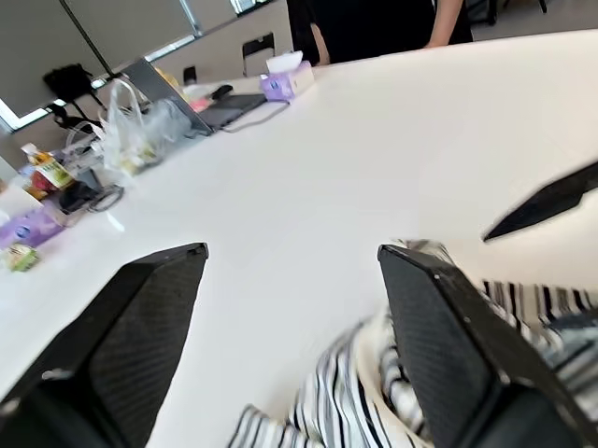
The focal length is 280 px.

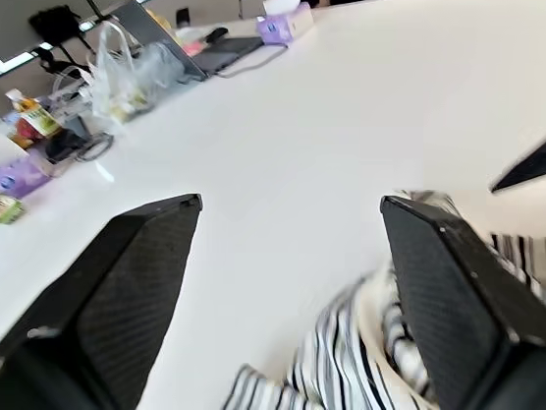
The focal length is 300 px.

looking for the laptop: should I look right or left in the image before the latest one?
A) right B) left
B
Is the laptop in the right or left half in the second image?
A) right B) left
B
